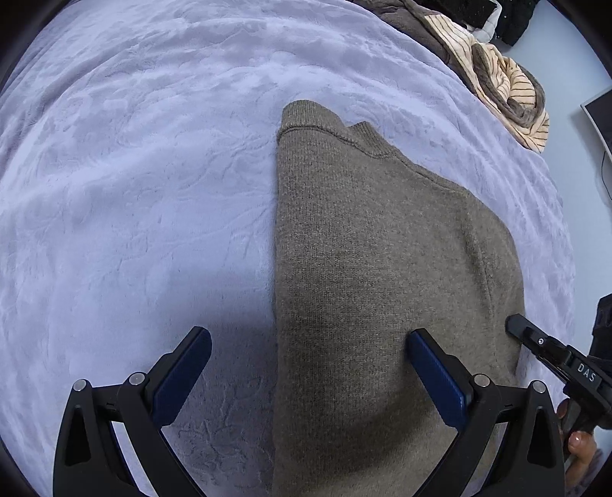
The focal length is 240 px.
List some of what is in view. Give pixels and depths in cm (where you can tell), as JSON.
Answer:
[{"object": "olive-brown knit sweater", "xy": [375, 267], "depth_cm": 12.6}, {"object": "beige striped garment", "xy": [508, 95]}, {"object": "lavender blanket", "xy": [134, 190], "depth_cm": 12.8}]

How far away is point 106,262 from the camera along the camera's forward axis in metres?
0.12

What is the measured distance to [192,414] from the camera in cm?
11.2

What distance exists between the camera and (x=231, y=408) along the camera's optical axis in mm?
120

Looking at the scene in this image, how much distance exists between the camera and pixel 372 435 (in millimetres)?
102

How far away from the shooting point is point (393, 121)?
0.18 metres

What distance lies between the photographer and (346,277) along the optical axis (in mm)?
119

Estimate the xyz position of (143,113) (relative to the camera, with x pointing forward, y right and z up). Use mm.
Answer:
(131, -135, 120)

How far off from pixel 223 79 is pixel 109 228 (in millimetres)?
154

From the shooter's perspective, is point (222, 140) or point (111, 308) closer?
point (111, 308)

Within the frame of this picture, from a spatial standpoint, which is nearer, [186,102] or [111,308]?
[111,308]

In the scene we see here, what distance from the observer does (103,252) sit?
0.385 feet

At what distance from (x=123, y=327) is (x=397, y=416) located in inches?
6.94

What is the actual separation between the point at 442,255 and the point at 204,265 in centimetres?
16.6

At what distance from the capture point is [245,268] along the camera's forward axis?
0.462 ft

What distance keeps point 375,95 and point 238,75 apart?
129 millimetres

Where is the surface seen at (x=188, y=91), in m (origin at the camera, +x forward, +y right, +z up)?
(0.143, -0.100, 0.142)
